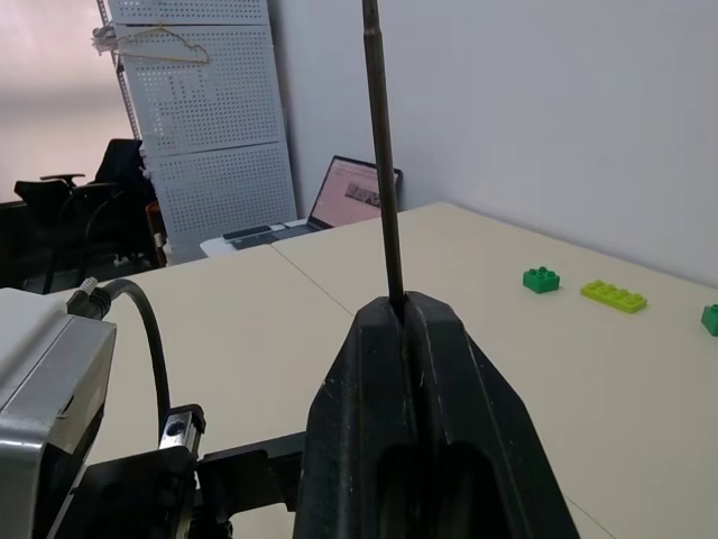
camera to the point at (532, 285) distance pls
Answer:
Roughly 21.9 inches from the viewpoint.
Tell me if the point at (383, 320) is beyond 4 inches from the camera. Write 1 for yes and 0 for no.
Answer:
0
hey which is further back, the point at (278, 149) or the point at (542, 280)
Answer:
The point at (278, 149) is further.
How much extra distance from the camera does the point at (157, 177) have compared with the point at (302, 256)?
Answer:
The gap is 25.8 inches.
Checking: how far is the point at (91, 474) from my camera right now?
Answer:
Looks like 5.2 inches.
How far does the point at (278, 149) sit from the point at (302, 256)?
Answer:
About 34.4 inches, straight-line.
